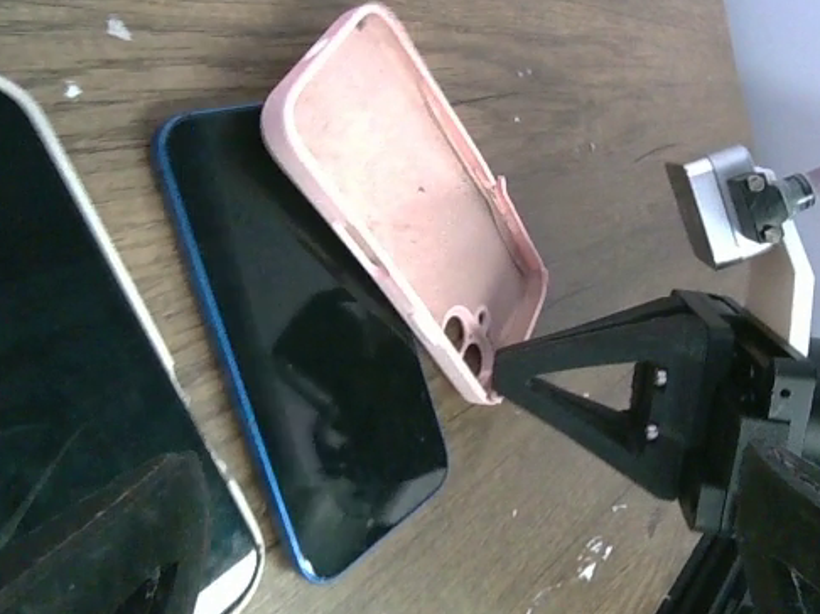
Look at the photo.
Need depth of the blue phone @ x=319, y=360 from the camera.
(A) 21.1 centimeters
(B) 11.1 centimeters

A

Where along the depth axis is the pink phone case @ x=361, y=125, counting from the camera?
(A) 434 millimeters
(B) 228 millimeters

B

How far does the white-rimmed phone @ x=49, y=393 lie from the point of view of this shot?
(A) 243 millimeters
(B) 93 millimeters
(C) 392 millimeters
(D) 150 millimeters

D

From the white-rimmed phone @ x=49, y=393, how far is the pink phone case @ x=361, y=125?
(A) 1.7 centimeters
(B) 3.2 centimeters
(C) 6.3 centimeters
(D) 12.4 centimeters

D

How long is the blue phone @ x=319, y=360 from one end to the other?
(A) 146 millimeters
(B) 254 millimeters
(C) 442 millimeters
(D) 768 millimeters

A

